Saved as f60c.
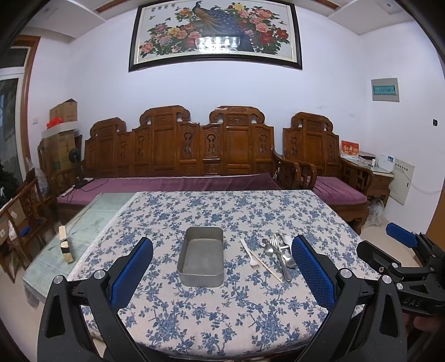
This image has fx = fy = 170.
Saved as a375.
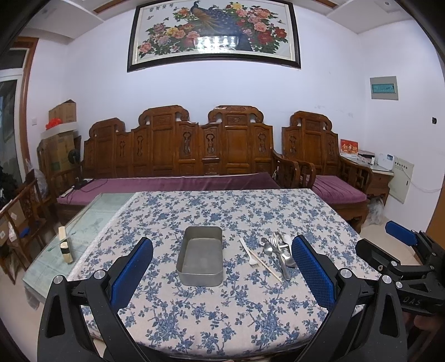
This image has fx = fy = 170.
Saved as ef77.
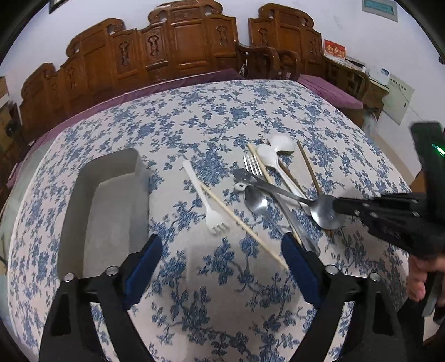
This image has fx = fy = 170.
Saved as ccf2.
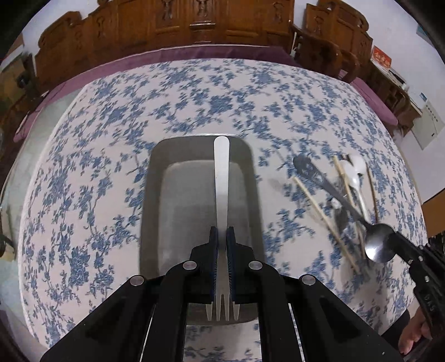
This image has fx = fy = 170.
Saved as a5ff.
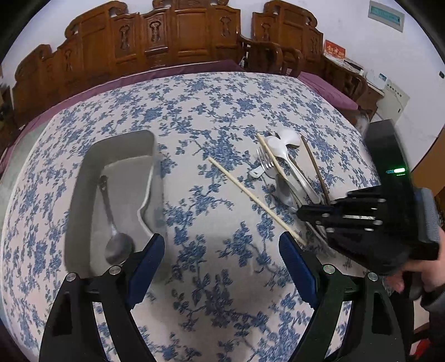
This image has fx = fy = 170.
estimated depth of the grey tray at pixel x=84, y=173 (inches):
7.5
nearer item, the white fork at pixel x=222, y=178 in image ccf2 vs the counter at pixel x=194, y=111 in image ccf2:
white fork
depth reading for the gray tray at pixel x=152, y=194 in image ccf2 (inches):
7.5
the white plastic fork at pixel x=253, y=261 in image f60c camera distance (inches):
18.8
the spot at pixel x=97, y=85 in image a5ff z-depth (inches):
31.0
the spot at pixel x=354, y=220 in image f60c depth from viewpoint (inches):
45.3
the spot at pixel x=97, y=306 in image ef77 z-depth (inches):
5.5
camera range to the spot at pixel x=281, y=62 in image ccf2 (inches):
27.6
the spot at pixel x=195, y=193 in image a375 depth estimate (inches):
36.7
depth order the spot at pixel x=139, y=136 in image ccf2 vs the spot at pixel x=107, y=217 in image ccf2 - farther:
spot at pixel x=139, y=136 in image ccf2
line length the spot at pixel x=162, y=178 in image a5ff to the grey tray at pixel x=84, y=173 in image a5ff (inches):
5.1
